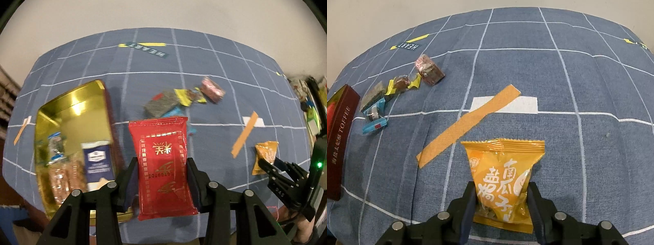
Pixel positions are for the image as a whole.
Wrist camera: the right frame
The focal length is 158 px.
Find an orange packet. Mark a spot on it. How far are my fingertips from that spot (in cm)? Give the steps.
Where the fingertips would meet: pixel (502, 187), depth ≈ 12.9 cm
Orange packet: pixel (502, 172), depth ≈ 11.2 cm
Forward = object depth − fingertip depth = 11.2 − 12.9 = -1.7 cm
Right of the fingertips ≈ 0.0 cm
Down from the fingertips ≈ -1.6 cm
Total distance = √(forward² + right² + down²) = √((-1.7)² + 0.0² + (-1.6)²) = 2.3 cm
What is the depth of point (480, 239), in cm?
11.4
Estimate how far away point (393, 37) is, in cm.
35.1
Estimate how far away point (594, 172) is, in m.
0.124
